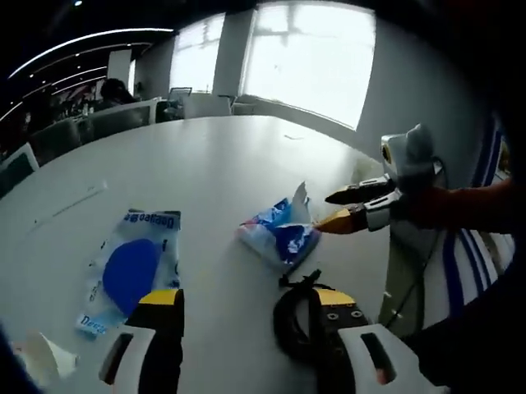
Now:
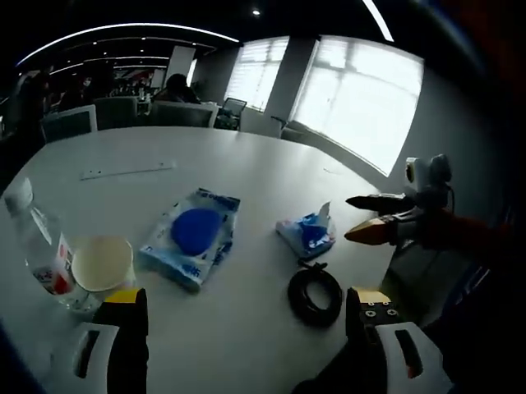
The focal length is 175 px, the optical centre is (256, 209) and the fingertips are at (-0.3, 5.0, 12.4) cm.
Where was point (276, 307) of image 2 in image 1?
[260, 349]
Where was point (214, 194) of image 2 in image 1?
[145, 214]
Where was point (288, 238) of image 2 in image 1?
[257, 249]
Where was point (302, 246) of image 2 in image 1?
[279, 258]
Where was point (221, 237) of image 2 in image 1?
[165, 275]
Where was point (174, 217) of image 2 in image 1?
[103, 263]
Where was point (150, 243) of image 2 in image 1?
[85, 311]
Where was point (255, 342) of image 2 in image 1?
out of view
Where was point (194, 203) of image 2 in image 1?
[124, 235]
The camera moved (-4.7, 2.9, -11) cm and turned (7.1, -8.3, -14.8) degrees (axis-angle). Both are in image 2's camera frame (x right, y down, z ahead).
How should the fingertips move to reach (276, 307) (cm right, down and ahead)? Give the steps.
Same point in image 1: (260, 349)
Lens distortion: too large to triangulate
Estimated depth ≈ 22.6 cm
Right of the camera ≈ 3.0 cm
Down from the camera ≈ 14.3 cm
From the fingertips = (right, down, depth) - fingertips = (3.0, 14.3, 22.6) - (-0.3, 5.0, 12.4) = (3.3, 9.3, 10.2) cm
Between the fingers? no
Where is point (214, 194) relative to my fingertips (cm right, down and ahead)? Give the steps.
Same point in image 1: (145, 214)
Lens distortion: too large to triangulate
Estimated depth ≈ 36.5 cm
Right of the camera = (x - centre x) · depth / focal length = (214 - 256) · 36.5 / 175 = -8.8 cm
Down from the camera = (y - centre y) · depth / focal length = (194 - 209) · 36.5 / 175 = -3.1 cm
From the fingertips = (right, down, depth) - fingertips = (-8.8, -3.1, 36.5) - (-0.3, 5.0, 12.4) = (-8.5, -8.1, 24.1) cm
Between the fingers? no
